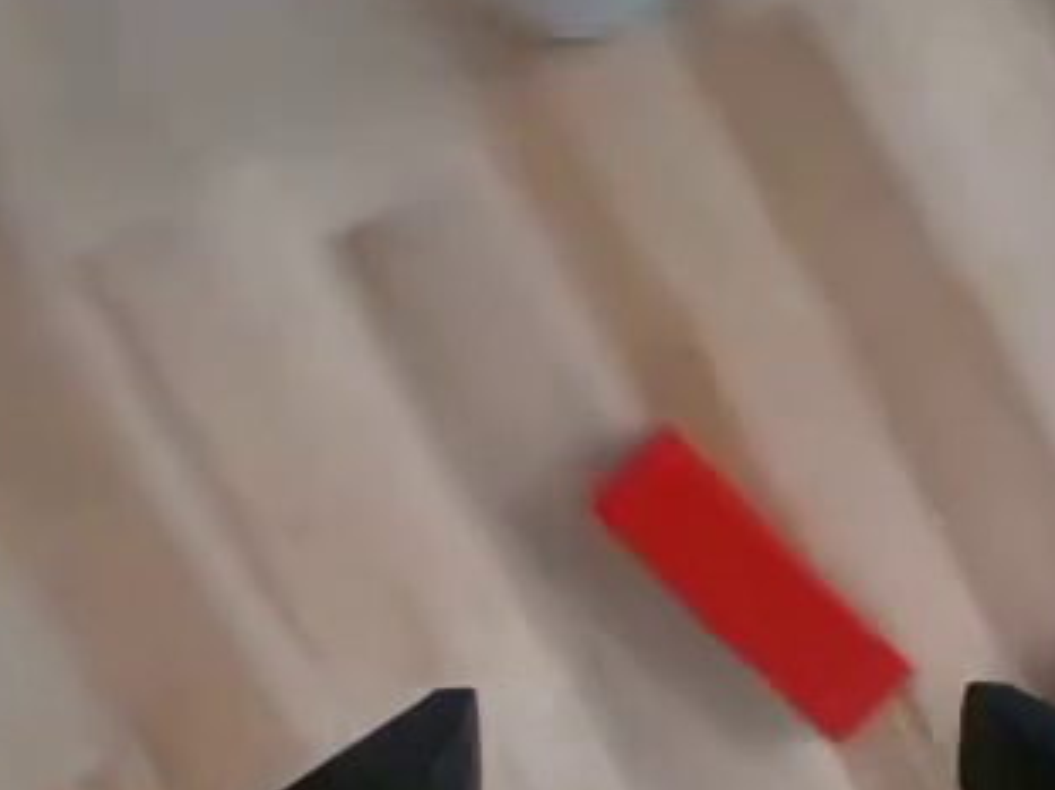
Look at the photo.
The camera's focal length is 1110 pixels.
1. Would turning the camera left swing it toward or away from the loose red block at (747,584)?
away from
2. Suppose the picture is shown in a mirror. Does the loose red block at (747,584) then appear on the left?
yes
